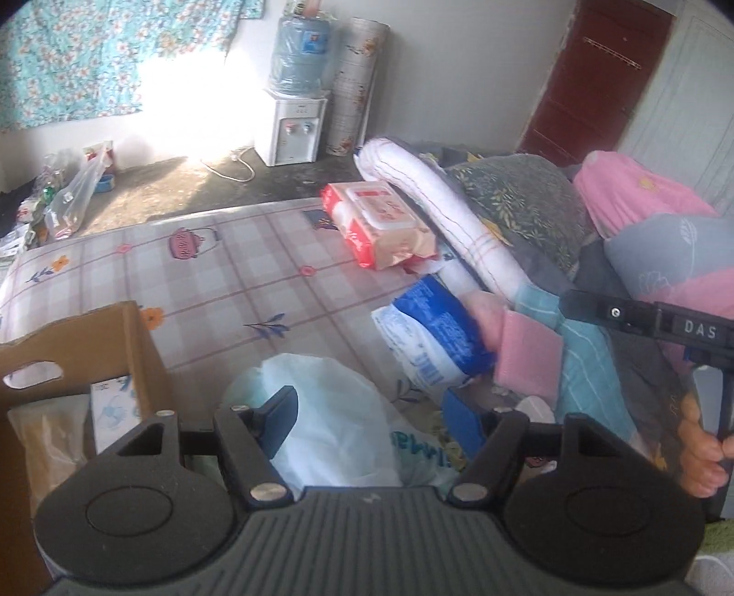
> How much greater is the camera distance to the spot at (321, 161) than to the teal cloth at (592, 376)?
About 130.4cm
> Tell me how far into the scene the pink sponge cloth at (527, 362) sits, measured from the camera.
About 32.4cm
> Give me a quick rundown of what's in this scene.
A checked surface with a floral print holds a cardboard box on the left, a pale plastic bag in the middle, and a few packets and soft items to the right. Pillows and bedding are piled on the right side. A water dispenser stands by the far wall, and a hand with a black tool comes in at the right edge.
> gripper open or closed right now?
It's open, with a wide gap between the two jaws.
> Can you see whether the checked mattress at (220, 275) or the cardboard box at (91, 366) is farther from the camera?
The checked mattress
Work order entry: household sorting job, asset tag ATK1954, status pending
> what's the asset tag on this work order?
ATK1954
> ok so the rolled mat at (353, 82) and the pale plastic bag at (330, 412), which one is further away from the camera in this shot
The rolled mat
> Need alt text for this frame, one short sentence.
A black gripper over a checked, flower-printed surface with a cardboard box, plastic bags and bedding in a lived-in room.
